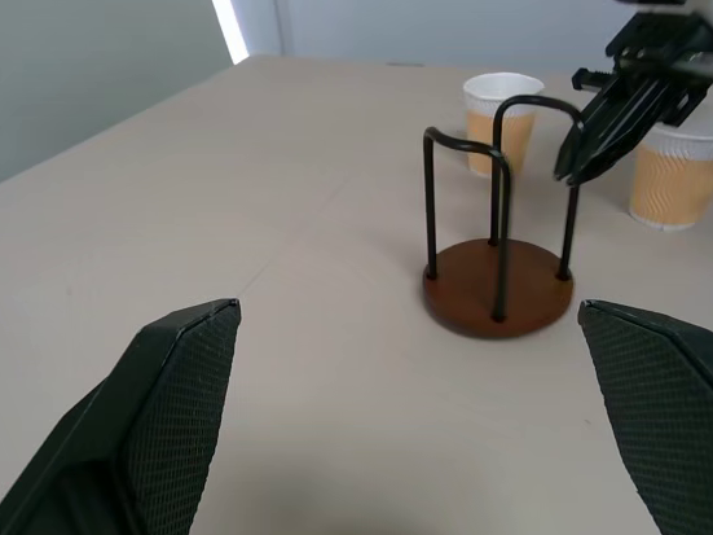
What's the depth to the surface at (500,288)?
=> The camera is 30.9 cm from the surface at (500,288).
Is the holder at (498,289) set back farther from the camera than the surface at (185,432)? True or false?
=> True
Using depth, how far is the surface at (615,215) from the holder at (498,289)?
=> Roughly 17.0 cm in a straight line.
How far is the surface at (673,18) to the surface at (656,219)?
=> Straight line: 16.3 cm.
